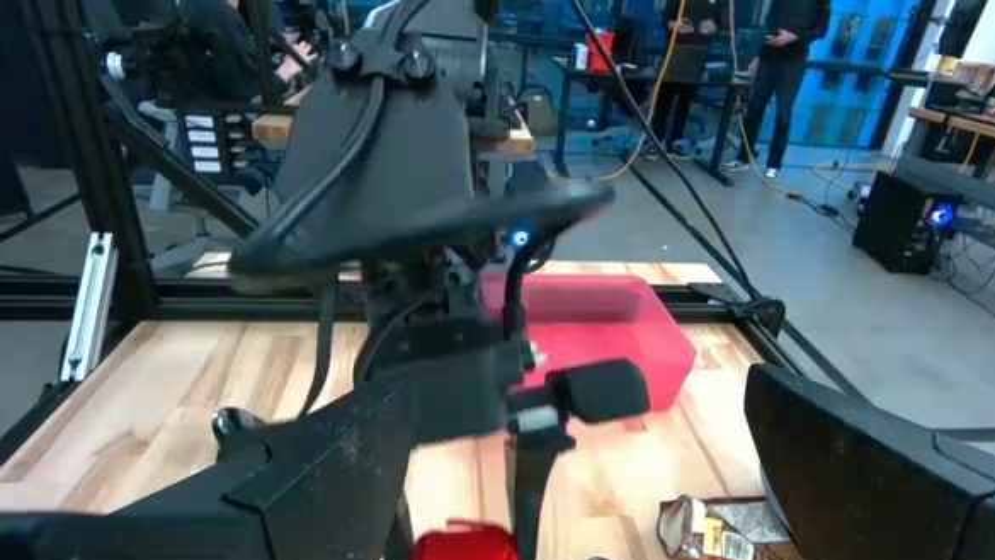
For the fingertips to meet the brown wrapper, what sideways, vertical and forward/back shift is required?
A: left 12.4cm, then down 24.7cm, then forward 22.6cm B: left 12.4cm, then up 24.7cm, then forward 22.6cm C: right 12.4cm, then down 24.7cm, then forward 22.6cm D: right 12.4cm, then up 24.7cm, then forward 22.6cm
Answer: C
